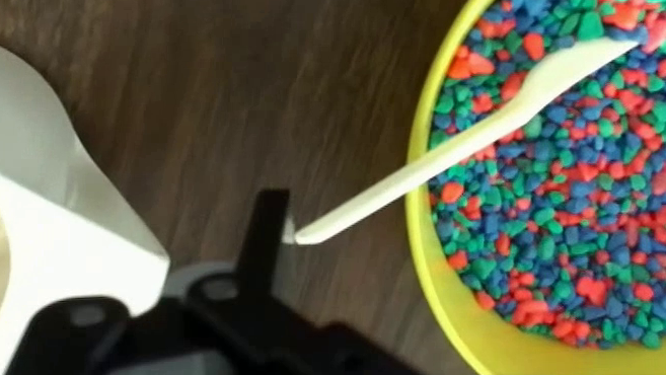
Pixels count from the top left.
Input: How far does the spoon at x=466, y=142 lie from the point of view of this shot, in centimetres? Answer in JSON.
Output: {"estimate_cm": 20.8}
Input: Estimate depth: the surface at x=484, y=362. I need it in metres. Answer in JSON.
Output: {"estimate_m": 0.233}
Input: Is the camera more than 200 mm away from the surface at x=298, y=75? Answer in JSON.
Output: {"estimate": true}
